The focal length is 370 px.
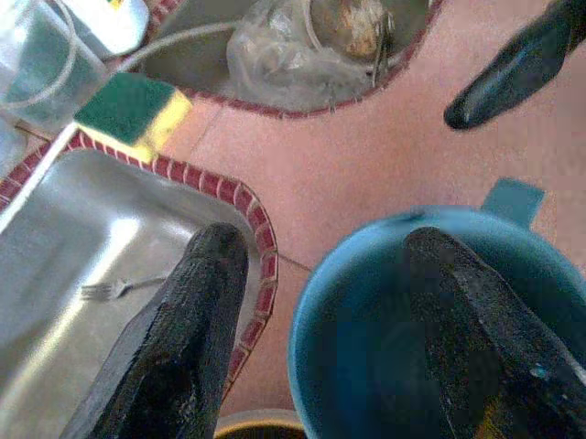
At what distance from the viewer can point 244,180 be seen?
0.910 ft

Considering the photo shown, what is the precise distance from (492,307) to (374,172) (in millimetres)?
187

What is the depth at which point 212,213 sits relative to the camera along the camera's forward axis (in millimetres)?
327

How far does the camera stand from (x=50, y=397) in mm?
422

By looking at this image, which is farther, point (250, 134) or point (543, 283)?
point (250, 134)

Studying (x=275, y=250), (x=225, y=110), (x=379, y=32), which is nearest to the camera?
(x=275, y=250)

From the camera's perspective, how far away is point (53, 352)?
1.436 feet

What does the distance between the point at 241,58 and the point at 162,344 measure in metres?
0.47

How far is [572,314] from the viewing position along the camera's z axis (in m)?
0.10

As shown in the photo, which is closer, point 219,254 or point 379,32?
point 219,254

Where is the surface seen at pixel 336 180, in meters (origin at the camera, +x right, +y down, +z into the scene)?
(0.028, -0.026, 0.252)

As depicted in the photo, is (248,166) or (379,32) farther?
(379,32)

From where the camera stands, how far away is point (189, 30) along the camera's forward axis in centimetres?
45.2

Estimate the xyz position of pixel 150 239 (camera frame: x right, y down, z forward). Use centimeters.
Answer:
(-18.4, 2.6, 46.5)

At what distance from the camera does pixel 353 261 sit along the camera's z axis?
13.3 cm

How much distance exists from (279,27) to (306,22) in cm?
3.9

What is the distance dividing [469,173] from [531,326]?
181mm

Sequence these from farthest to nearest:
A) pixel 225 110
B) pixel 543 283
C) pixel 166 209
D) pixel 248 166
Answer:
pixel 166 209, pixel 225 110, pixel 248 166, pixel 543 283

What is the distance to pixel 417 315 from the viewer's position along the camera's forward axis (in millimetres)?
95

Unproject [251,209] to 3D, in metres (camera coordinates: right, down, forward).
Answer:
(-0.032, -0.006, 0.266)

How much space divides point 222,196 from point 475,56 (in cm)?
21.2

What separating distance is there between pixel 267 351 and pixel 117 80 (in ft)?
0.97

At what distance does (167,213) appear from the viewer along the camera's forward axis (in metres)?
0.45
